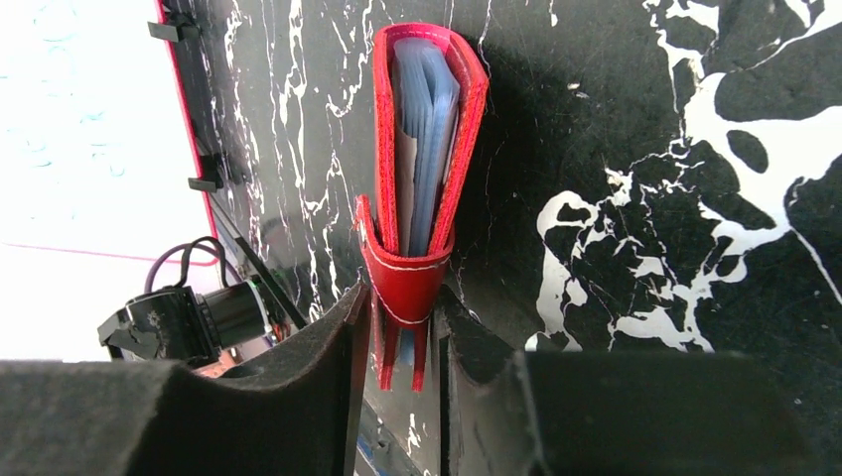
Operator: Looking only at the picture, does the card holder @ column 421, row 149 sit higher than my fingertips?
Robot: Yes
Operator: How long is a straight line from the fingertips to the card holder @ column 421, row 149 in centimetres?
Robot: Around 5.5 cm
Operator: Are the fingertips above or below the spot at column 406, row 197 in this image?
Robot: Below
